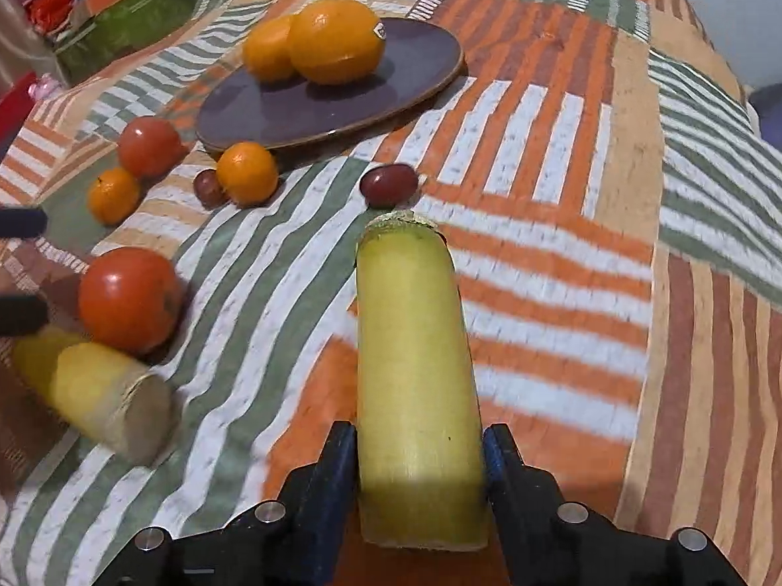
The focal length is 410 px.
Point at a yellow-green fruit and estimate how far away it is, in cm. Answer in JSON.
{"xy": [419, 410], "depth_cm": 10.9}
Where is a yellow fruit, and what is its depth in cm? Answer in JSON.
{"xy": [338, 36], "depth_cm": 20.1}
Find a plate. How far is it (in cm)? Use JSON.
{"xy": [422, 57], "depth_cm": 23.9}
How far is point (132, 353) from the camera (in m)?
0.144
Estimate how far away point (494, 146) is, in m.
0.194
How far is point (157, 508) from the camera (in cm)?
11.5
